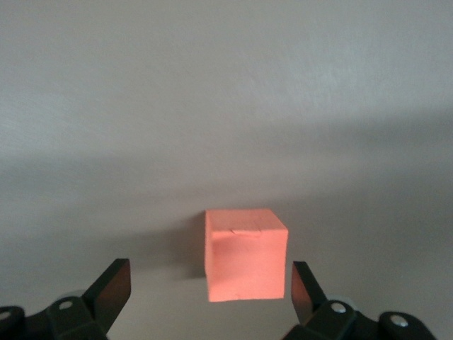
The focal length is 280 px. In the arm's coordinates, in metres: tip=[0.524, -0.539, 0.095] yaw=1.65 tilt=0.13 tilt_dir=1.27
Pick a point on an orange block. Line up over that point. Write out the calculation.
Orange block: pixel (245, 253)
Going straight down, the gripper lands at: (206, 239)
Error right in the picture ≈ 0.029 m
Error up in the picture ≈ -0.006 m
Picture right, in the arm's axes = (cos(yaw), sin(yaw)) = (cos(1.65), sin(1.65)) = (-0.079, 0.997)
Picture up, in the arm's axes = (-sin(yaw), cos(yaw)) = (-0.997, -0.079)
Move = error right × picture right + error up × picture up = 0.029 × (-0.079, 0.997) + (-0.006) × (-0.997, -0.079) = (0.004, 0.029) m
Target = tip + move = (0.524, -0.539) + (0.004, 0.029) = (0.528, -0.510) m
Length of the move = √(0.004² + 0.029²) = 0.029 m
Lined up before the move (within 0.02 m)? 0.029 ≥ 0.02, so no
